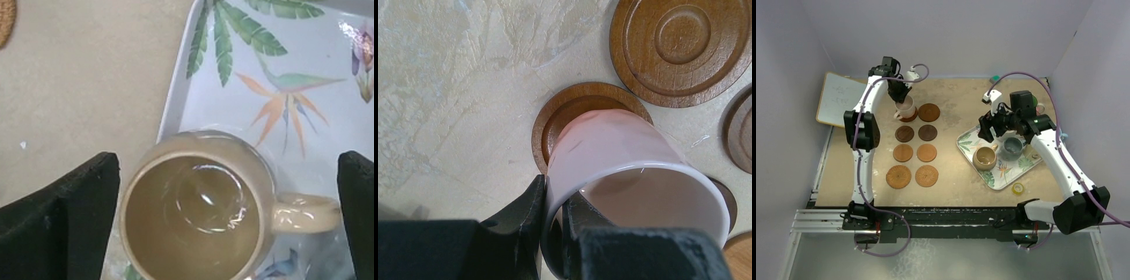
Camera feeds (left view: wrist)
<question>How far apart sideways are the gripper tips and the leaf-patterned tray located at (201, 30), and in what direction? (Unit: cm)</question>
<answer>Left 2 centimeters</answer>
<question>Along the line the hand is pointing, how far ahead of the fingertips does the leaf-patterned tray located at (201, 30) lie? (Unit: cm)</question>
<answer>Approx. 18 centimeters</answer>
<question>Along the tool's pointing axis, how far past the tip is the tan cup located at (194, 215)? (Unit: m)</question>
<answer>Approx. 0.07 meters</answer>
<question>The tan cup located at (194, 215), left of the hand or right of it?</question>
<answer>Left</answer>
